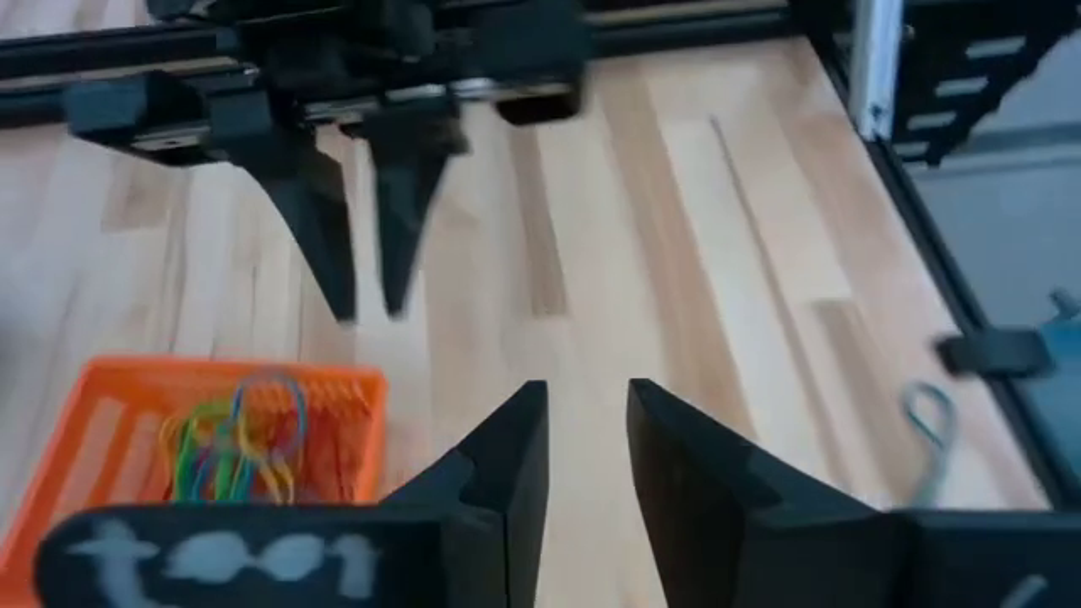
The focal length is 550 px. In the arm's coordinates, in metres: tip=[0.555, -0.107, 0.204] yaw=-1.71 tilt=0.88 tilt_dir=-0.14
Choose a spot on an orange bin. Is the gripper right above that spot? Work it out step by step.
Orange bin: pixel (103, 465)
Where the gripper would land: (568, 543)
Offset right in the picture ~ -0.233 m
Offset up in the picture ~ 0.033 m
Picture right, in the arm's axes = (cos(yaw), sin(yaw)) = (cos(-1.71), sin(-1.71)) = (-0.139, -0.990)
Picture up, in the arm's axes = (-sin(yaw), cos(yaw)) = (0.990, -0.139)
Move = offset right * picture right + offset up * picture up = -0.233 * (-0.139, -0.990) + 0.033 * (0.990, -0.139) = (0.065, 0.226) m
New position = tip + move = (0.555, -0.107) + (0.065, 0.226) = (0.620, 0.119) m
Length of the move = sqrt(0.065**2 + 0.226**2) = 0.235 m
Lined up (within 0.02 m)? 0.235 >= 0.02, so no
